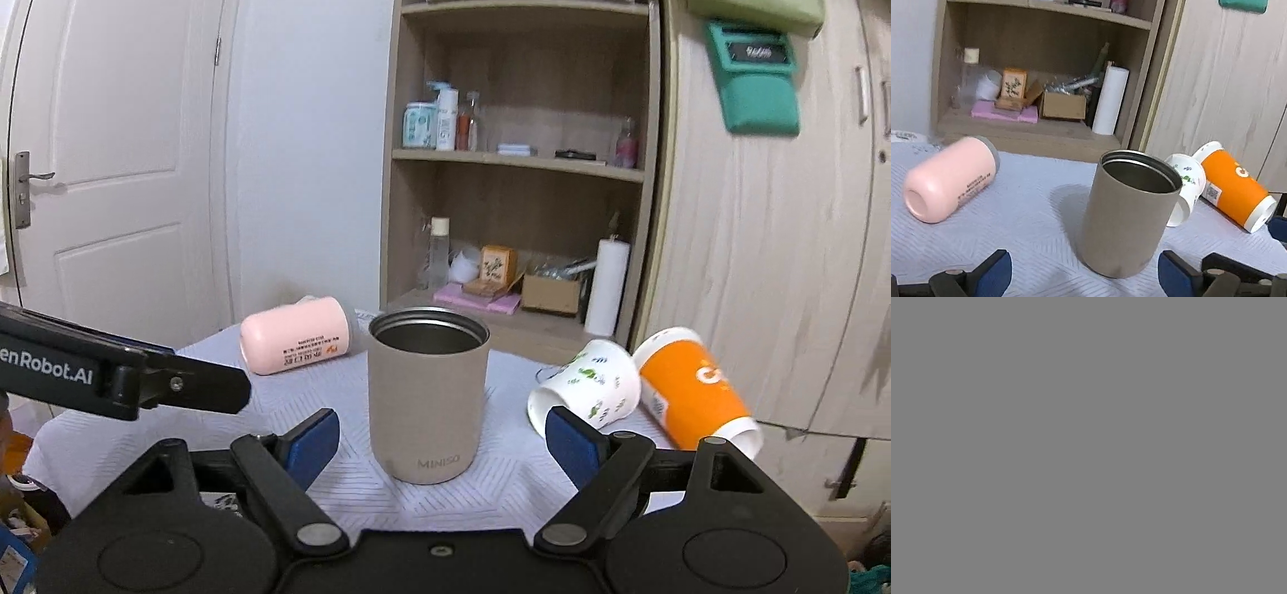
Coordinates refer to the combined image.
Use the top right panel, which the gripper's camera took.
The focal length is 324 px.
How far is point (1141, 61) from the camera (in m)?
0.71
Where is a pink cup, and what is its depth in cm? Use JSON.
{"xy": [950, 184], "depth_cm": 29.5}
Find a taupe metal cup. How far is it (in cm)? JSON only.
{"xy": [1128, 212], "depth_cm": 25.5}
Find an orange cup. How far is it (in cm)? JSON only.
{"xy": [1236, 186], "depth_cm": 41.9}
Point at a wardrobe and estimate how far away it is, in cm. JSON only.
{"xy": [1272, 56], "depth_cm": 66.0}
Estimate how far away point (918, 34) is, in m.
0.89
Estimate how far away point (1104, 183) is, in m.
0.26
